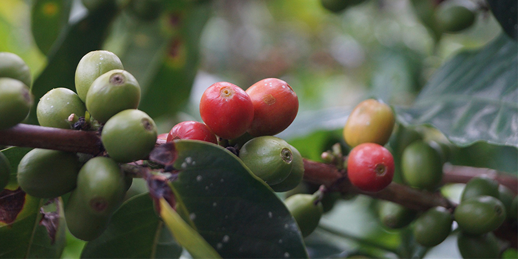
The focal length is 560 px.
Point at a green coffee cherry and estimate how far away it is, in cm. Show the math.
Pixel: (48, 173)
Edge pixels: (17, 176), (79, 168)
Span in pixels = sqrt((79 - 17)^2 + (176 - 168)^2) = 63 px
True span ≈ 1.3 cm
Depth = focal length * true span / span in pixels = 560 * 1.3 / 63 = 11.6 cm
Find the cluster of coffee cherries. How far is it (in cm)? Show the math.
Pixel: (425, 177)
Edge pixels: (346, 124), (497, 243)
Span in pixels = sqrt((497 - 346)^2 + (243 - 124)^2) = 192 px
True span ≈ 5.3 cm
Depth = focal length * true span / span in pixels = 560 * 5.3 / 192 = 15.5 cm
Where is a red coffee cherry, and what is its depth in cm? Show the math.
Pixel: (272, 106)
Edge pixels: (267, 135), (276, 78)
Span in pixels = sqrt((276 - 267)^2 + (135 - 78)^2) = 58 px
True span ≈ 1.3 cm
Depth = focal length * true span / span in pixels = 560 * 1.3 / 58 = 12.6 cm
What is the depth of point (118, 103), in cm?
11.6
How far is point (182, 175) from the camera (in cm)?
11.5
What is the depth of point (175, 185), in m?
0.114
